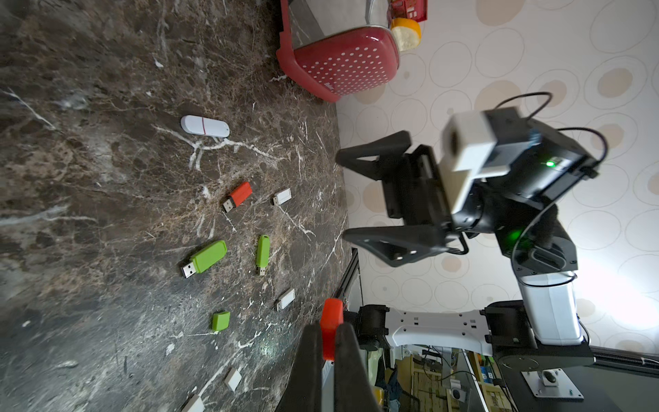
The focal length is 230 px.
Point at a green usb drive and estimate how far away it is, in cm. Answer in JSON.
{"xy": [214, 252], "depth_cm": 25.9}
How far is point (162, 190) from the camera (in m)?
0.218
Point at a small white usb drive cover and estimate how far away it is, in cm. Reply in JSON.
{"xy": [204, 126], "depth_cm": 25.5}
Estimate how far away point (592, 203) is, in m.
0.600
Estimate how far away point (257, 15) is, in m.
0.359
